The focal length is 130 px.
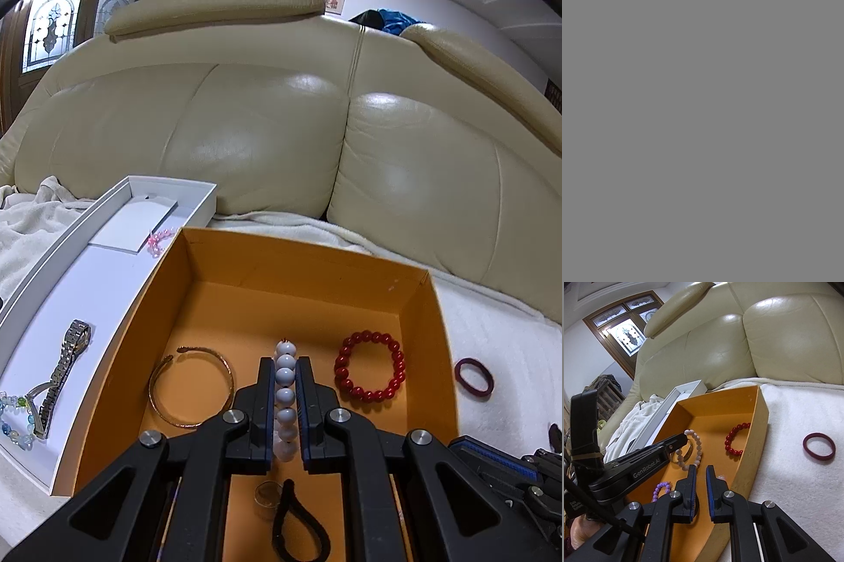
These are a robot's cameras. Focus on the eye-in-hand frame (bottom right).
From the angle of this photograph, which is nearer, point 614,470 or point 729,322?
point 614,470

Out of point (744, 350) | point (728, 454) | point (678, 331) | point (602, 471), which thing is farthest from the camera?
point (678, 331)

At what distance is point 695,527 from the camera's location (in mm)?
151

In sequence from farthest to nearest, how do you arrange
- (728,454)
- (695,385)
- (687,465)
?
1. (695,385)
2. (687,465)
3. (728,454)

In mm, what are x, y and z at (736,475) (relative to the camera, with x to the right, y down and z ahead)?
(32, 52, 119)

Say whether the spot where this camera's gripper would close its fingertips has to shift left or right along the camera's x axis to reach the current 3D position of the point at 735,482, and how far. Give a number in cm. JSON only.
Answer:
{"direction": "right", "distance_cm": 3.5}

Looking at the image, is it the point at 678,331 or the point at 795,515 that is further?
the point at 678,331

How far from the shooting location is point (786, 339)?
225 mm

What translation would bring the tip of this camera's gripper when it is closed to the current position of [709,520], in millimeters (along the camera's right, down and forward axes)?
(14, 90, 24)

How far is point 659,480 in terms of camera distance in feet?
0.851

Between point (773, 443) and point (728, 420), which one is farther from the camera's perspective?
point (728, 420)

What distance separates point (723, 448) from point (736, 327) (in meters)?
0.370

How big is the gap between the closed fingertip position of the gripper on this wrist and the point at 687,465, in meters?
0.123

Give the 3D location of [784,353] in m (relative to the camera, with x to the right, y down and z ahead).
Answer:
(0.191, -0.169, 0.244)

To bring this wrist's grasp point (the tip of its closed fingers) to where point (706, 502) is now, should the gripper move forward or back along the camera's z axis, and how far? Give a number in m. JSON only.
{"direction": "forward", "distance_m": 0.045}

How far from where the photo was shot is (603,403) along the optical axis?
153.9 centimetres

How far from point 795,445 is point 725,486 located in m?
0.140

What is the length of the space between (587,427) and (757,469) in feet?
0.655

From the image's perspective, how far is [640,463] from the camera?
0.097 meters

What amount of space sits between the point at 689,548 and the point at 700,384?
1.315 feet

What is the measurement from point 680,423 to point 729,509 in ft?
0.858

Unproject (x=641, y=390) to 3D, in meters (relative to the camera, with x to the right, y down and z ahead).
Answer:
(-0.402, -0.211, 0.778)

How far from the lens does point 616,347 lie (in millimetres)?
2050

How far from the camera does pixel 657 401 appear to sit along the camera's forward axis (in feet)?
1.971

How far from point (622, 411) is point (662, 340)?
521mm

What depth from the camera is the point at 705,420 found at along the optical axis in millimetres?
302

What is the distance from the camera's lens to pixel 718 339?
369 mm
